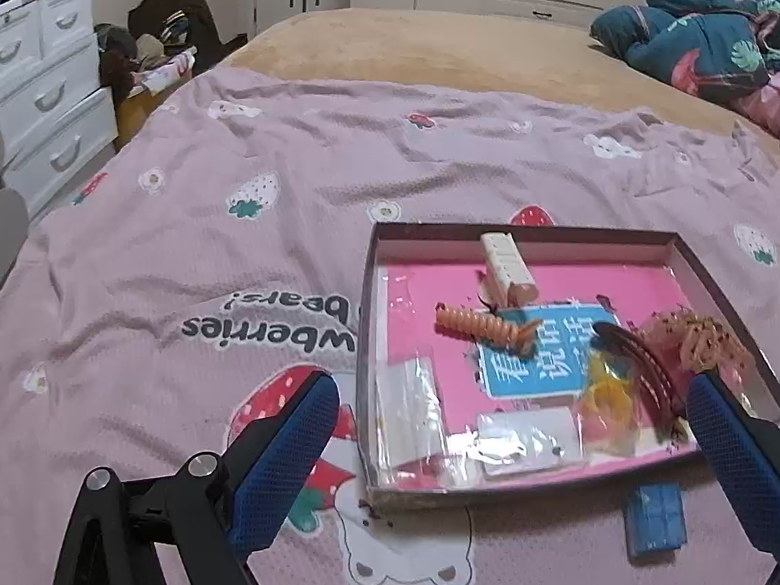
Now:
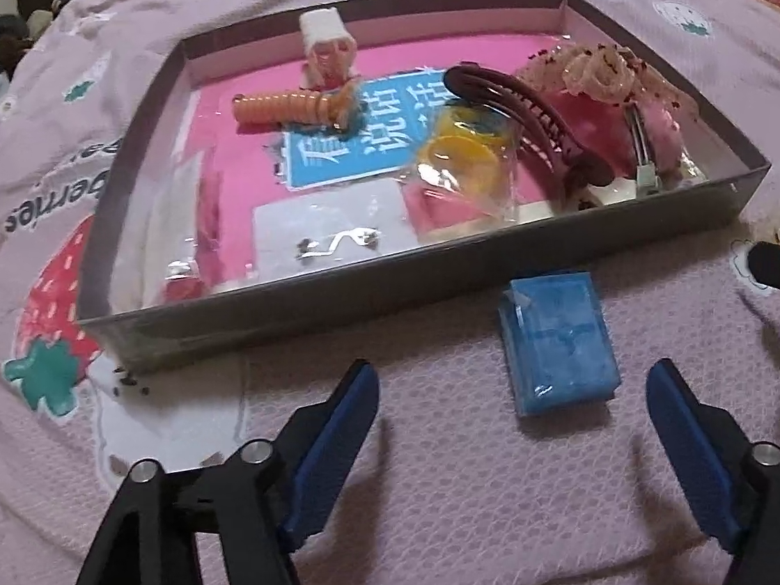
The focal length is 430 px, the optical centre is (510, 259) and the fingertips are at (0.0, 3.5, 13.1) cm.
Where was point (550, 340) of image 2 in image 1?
[656, 519]
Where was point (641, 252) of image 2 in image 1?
[703, 463]
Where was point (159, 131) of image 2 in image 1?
[371, 314]
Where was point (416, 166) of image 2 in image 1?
[581, 402]
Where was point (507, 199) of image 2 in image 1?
[634, 429]
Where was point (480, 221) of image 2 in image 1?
[618, 443]
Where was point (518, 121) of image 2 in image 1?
[641, 368]
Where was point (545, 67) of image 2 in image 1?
[665, 334]
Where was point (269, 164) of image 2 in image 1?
[470, 371]
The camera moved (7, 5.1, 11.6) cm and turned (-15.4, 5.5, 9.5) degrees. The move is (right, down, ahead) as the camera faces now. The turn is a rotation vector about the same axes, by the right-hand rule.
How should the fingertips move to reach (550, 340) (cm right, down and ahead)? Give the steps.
Match in image 1: (656, 519)
Lens distortion: too large to triangulate
Depth by eye ≈ 12.5 cm
Right of the camera = (x - centre x) · depth / focal length = (550 - 510) · 12.5 / 430 = 1.2 cm
Down from the camera = (y - centre y) · depth / focal length = (340 - 259) · 12.5 / 430 = 2.4 cm
From the fingertips = (right, down, depth) - fingertips = (1.2, 2.4, 12.5) - (0.0, 3.5, 13.1) = (1.2, -1.1, -0.6) cm
Between the fingers? maybe
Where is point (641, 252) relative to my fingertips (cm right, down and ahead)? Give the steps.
Match in image 1: (703, 463)
Lens distortion: too large to triangulate
Depth by eye ≈ 18.4 cm
Right of the camera ≈ 5.8 cm
Down from the camera ≈ -0.3 cm
From the fingertips = (right, down, depth) - fingertips = (5.8, -0.3, 18.4) - (0.0, 3.5, 13.1) = (5.8, -3.8, 5.3) cm
Between the fingers? no
